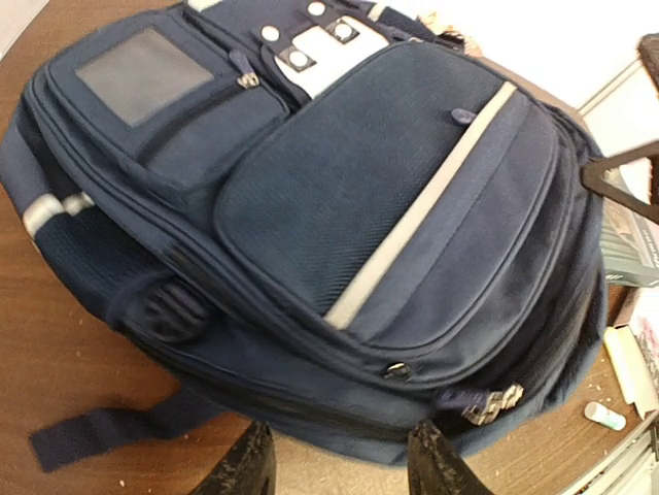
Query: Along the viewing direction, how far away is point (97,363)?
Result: 17.0 cm
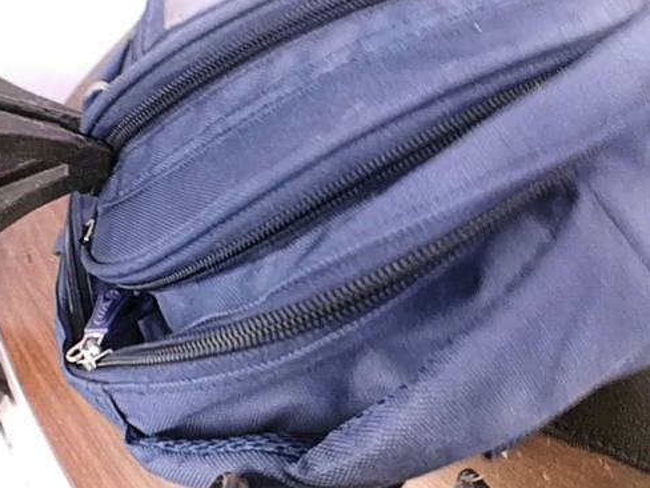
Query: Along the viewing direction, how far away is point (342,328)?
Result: 11.4 cm
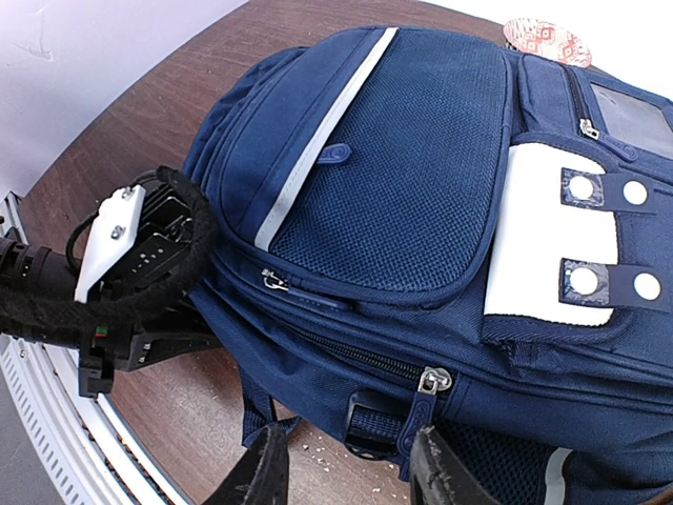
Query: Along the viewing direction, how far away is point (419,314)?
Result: 16.1 cm
